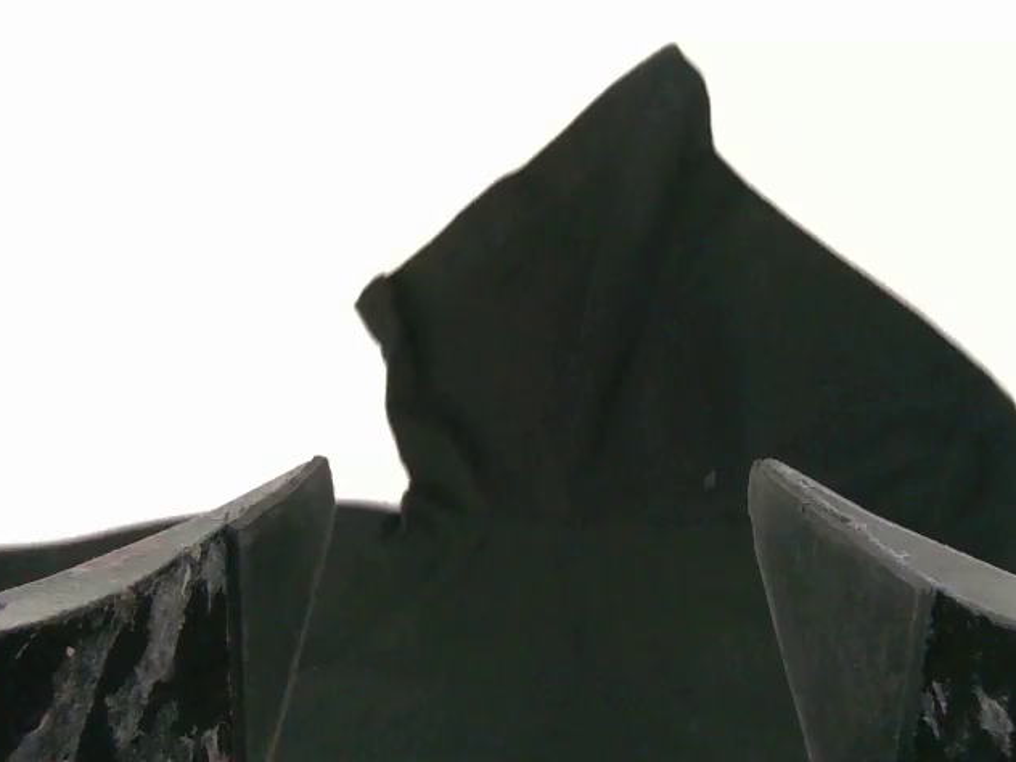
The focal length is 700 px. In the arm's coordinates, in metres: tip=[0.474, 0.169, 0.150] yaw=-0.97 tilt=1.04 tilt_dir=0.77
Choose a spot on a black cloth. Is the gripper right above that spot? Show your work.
Black cloth: pixel (635, 340)
Spot straight below the gripper: (636, 478)
Gap right in the picture ≈ 0.002 m
Gap up in the picture ≈ 0.054 m
Picture right, in the arm's axes = (cos(yaw), sin(yaw)) = (cos(-0.97), sin(-0.97)) = (0.565, -0.825)
Picture up, in the arm's axes = (-sin(yaw), cos(yaw)) = (0.825, 0.565)
Move = gap right × picture right + gap up × picture up = 0.002 × (0.565, -0.825) + 0.054 × (0.825, 0.565) = (0.046, 0.029) m
Goal = tip + move = (0.474, 0.169) + (0.046, 0.029) = (0.520, 0.198) m
Length of the move = √(0.046² + 0.029²) = 0.054 m
Lined up (within 0.02 m)? 0.054 ≥ 0.02, so no
